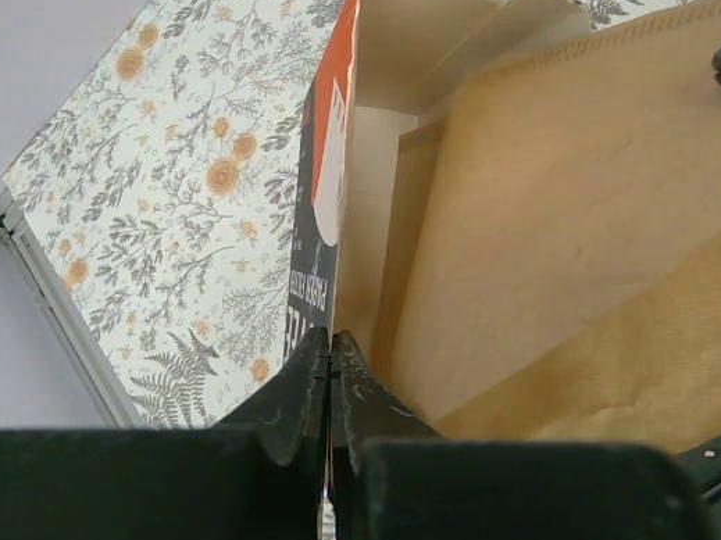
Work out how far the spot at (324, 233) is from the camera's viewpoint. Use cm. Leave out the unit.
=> 14.3
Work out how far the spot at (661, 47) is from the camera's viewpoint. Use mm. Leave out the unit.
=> 107
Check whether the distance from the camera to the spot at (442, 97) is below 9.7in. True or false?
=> true
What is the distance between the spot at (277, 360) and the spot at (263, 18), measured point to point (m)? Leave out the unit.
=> 0.366
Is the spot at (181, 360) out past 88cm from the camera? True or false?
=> false
